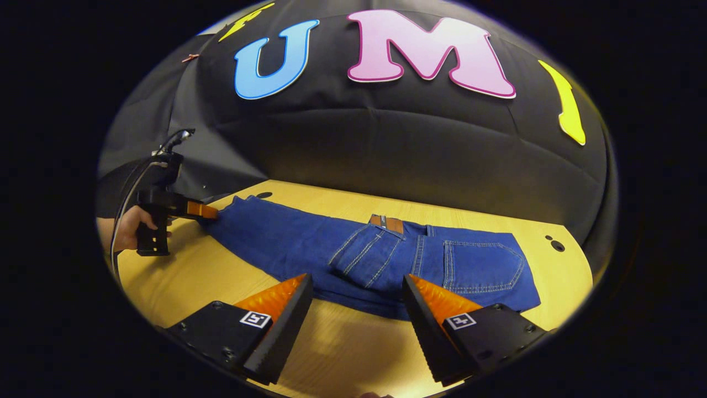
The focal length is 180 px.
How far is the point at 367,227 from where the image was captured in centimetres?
25.6

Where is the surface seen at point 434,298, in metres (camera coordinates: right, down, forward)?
(0.056, 0.076, 0.098)

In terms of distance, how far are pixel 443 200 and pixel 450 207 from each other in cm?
3.3

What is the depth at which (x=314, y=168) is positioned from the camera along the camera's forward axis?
0.514 meters

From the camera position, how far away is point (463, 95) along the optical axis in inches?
9.24

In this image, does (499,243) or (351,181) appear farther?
(351,181)

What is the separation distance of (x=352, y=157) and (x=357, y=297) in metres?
0.359

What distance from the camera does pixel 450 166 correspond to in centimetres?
34.5

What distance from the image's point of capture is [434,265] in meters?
0.201

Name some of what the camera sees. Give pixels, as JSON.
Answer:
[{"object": "waist", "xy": [386, 224]}]

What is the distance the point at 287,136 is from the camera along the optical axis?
0.459m

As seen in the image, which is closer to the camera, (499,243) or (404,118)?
(499,243)

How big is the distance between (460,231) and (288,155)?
1.710 ft

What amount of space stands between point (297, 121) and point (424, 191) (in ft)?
1.292

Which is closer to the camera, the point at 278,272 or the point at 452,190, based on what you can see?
the point at 278,272

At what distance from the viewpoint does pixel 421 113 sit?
297 mm

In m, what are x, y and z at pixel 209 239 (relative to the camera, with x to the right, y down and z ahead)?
(-0.336, 0.093, 0.297)

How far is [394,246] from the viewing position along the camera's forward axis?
0.780 ft
